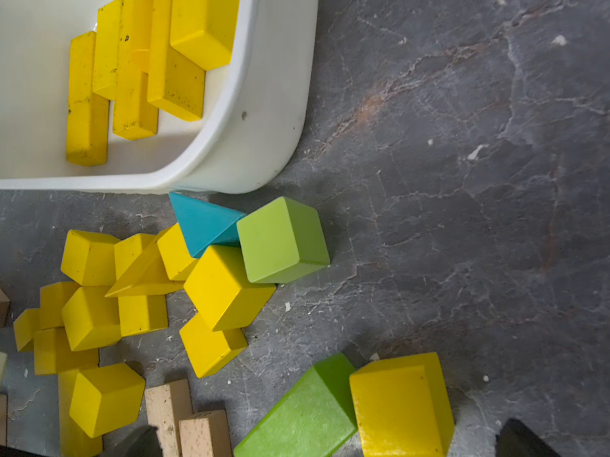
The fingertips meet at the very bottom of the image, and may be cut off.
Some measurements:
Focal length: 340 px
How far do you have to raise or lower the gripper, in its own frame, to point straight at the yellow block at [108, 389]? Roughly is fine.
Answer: 8 cm down
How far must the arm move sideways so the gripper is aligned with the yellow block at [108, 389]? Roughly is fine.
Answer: 14 cm to the left
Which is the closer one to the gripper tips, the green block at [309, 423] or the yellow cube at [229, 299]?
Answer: the green block
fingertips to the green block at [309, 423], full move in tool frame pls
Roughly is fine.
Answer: 1 cm to the left; 3 cm down; 3 cm forward
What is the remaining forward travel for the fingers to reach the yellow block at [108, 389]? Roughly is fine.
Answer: 9 cm
